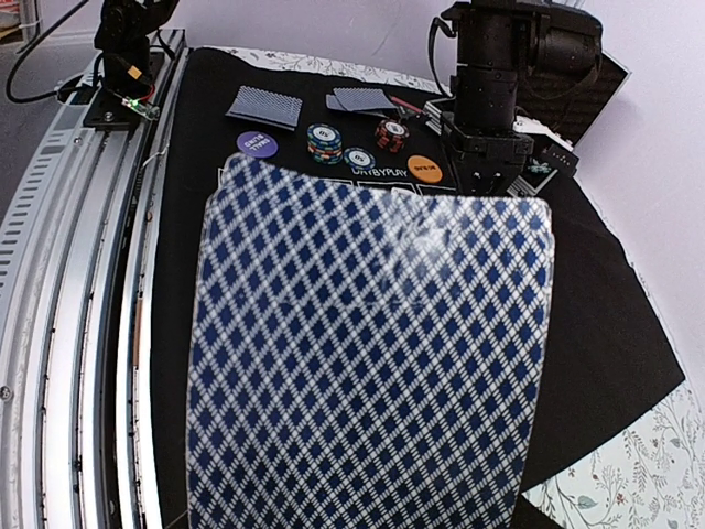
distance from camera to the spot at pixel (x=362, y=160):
0.44 metres
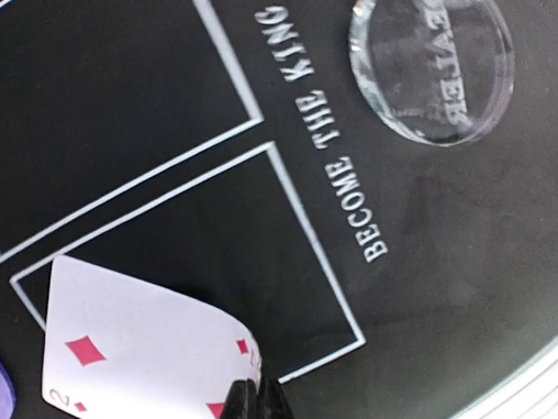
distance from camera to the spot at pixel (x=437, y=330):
0.12 metres
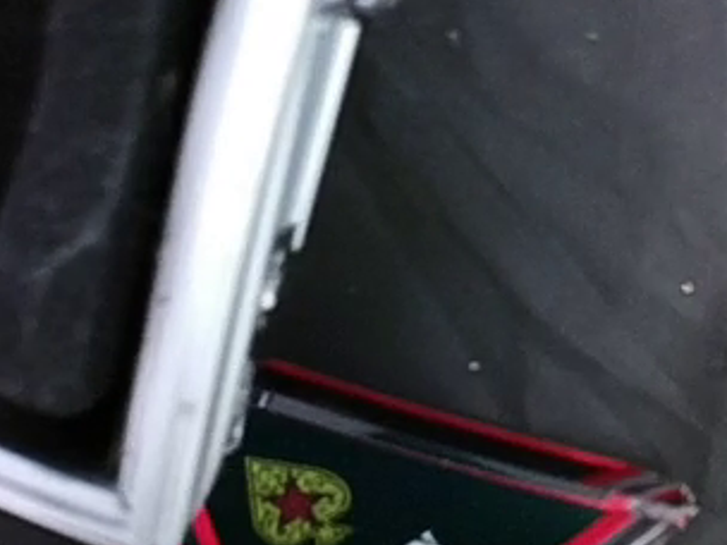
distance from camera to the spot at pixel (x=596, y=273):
0.08 metres
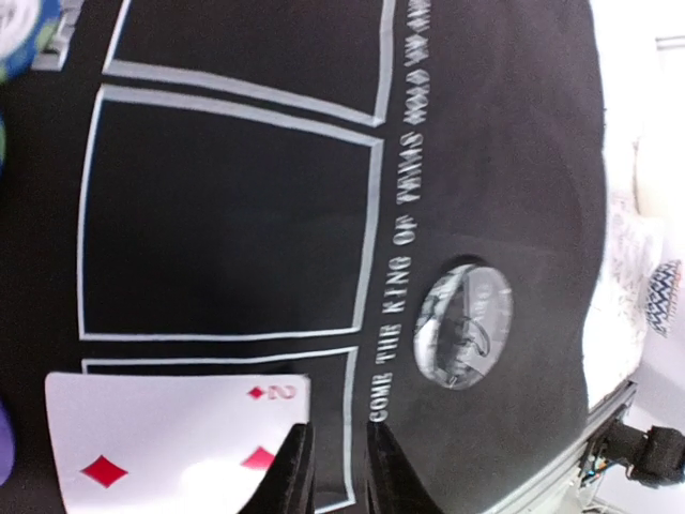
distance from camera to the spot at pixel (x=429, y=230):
0.15 metres
